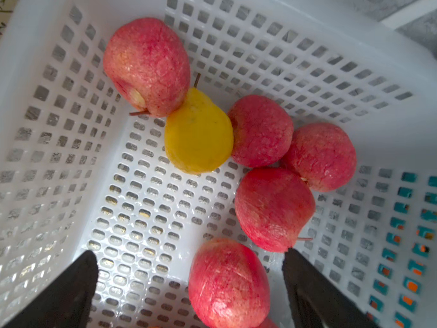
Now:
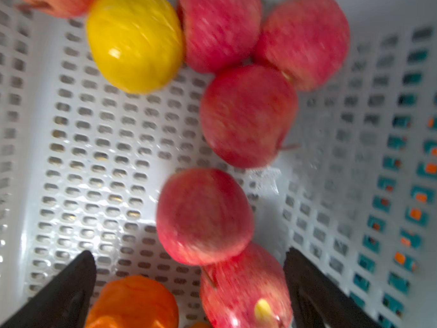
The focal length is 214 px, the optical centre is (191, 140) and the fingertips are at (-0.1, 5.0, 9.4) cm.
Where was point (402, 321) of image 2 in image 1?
out of view
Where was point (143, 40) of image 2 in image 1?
[207, 140]
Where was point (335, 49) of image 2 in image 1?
[345, 172]
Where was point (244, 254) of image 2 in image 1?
[260, 326]
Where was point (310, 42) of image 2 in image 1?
[328, 164]
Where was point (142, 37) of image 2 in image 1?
[206, 138]
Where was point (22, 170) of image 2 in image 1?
[81, 216]
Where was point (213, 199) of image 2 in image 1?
[243, 275]
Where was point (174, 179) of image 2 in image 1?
[209, 248]
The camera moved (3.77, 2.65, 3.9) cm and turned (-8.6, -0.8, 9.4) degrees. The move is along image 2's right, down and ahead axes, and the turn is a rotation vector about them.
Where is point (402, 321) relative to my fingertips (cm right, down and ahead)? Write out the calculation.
Match in image 1: out of view, so can't triangulate
Estimated depth ≈ 10.2 cm
Right of the camera ≈ 10.1 cm
Down from the camera ≈ 8.1 cm
Offset = (right, down, depth) - fingertips = (10.1, 8.1, 10.2) - (-0.1, 5.0, 9.4) = (10.2, 3.1, 0.8) cm
If I closed now, would that point be between the fingertips? no
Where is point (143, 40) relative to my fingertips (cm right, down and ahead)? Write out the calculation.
Match in image 1: (207, 140)
Lens distortion: small, but non-square pixels can throw off triangulation
Estimated depth ≈ 10.9 cm
Right of the camera ≈ -2.4 cm
Down from the camera ≈ -4.8 cm
Offset = (right, down, depth) - fingertips = (-2.4, -4.8, 10.9) - (-0.1, 5.0, 9.4) = (-2.3, -9.8, 1.5) cm
If I closed now, would that point be between the fingertips? no
